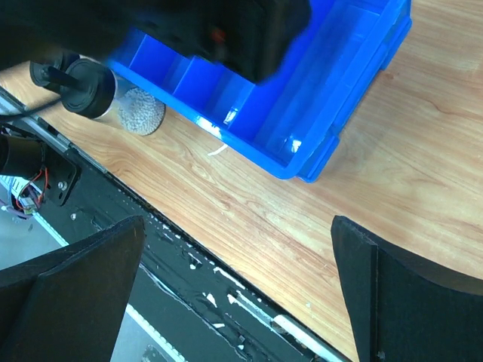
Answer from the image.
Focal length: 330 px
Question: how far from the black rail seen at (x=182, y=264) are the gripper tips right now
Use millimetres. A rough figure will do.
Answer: 279 millimetres.

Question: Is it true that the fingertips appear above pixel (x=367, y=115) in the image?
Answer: No.

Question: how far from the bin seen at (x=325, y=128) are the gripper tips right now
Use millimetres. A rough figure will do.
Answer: 141 millimetres.

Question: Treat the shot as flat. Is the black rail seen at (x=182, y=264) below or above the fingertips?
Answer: Below.

